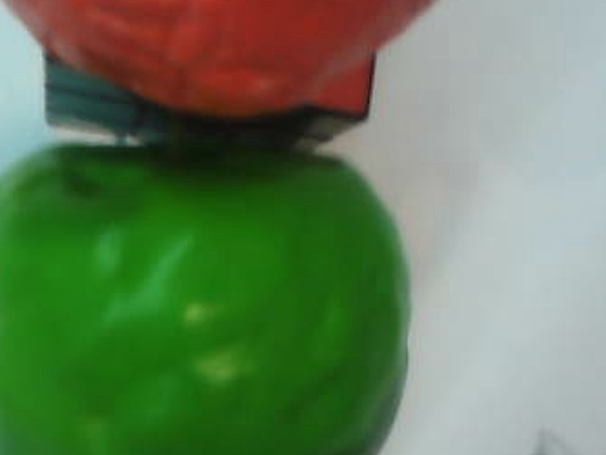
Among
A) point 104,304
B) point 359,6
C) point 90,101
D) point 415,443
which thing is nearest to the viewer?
point 359,6

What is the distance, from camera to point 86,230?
0.118 metres

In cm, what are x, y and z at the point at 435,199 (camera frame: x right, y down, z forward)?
(3.4, -0.7, 21.5)

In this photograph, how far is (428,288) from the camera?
0.698 ft

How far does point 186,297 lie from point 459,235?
11.7 cm

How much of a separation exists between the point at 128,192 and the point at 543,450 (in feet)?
0.482

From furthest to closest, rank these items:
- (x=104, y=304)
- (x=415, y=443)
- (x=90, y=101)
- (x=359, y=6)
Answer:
1. (x=415, y=443)
2. (x=90, y=101)
3. (x=104, y=304)
4. (x=359, y=6)

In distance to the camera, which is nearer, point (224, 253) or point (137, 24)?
point (137, 24)

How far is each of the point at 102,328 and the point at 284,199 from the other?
33 millimetres

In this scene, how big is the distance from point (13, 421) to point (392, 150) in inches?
4.79

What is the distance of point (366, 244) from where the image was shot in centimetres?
13.2

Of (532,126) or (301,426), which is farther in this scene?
(532,126)

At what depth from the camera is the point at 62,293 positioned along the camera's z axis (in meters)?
0.116

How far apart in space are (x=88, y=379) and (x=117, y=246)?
0.019m

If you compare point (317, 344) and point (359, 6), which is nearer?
point (359, 6)

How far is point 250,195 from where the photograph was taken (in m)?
0.123

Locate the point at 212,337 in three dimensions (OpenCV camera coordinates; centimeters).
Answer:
(-1.3, 1.5, 11.4)

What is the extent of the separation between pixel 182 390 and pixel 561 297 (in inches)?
5.50

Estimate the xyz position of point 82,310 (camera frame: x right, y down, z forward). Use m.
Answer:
(-0.031, 0.012, 0.115)

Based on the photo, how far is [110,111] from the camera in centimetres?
15.8

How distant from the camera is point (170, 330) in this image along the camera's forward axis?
11.3 cm

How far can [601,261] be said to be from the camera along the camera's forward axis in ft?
0.749

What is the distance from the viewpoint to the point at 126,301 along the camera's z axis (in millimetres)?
114
